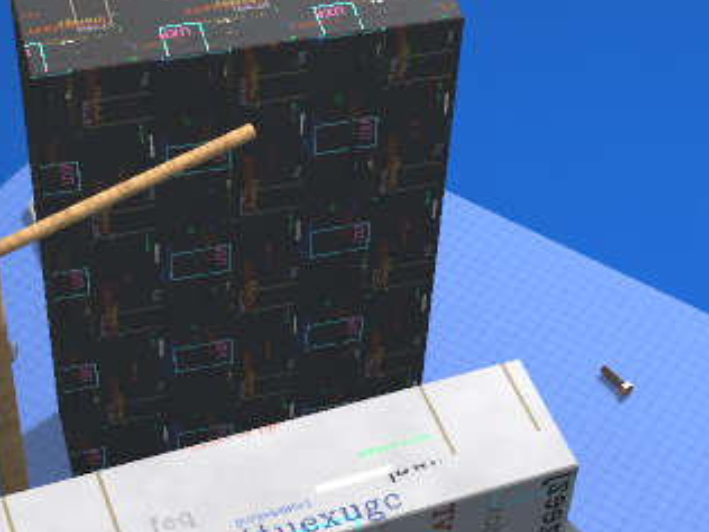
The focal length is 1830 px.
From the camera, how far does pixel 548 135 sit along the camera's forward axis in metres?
2.46

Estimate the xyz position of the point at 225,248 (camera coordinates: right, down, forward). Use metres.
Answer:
(-0.061, -0.008, 0.871)

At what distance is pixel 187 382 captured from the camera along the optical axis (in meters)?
0.94

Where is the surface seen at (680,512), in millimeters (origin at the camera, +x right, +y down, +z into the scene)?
(178, 134, 989)

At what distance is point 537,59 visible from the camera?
256.4cm

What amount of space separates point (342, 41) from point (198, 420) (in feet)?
0.83

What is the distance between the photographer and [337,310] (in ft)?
3.04

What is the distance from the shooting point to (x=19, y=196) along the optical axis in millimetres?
1131

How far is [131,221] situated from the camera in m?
0.84

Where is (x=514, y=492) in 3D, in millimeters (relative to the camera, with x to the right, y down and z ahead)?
(56, 79, 637)

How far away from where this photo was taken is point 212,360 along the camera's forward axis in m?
0.93

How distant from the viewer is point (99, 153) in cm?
80.7

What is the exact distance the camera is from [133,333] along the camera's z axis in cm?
89.8
